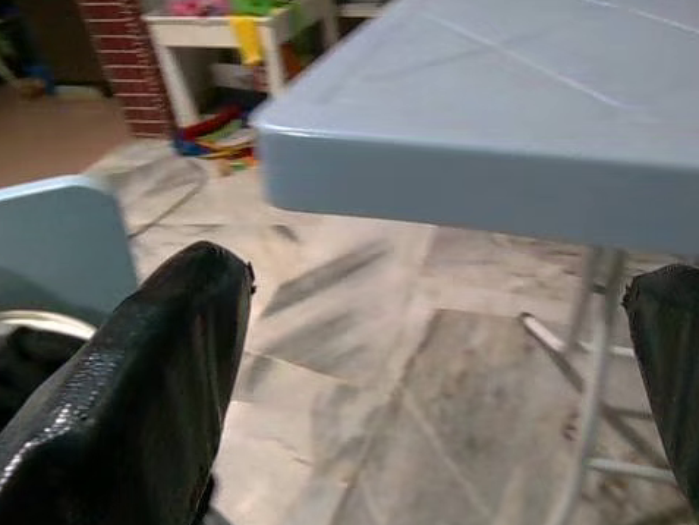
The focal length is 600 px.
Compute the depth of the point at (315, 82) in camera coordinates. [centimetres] 29.4 centimetres
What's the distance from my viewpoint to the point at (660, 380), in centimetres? 8.7 centimetres
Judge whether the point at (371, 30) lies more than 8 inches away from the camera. yes
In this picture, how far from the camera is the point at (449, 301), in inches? 50.6 inches
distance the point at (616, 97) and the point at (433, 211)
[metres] 0.090 metres
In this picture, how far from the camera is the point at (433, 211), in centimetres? 24.6 centimetres
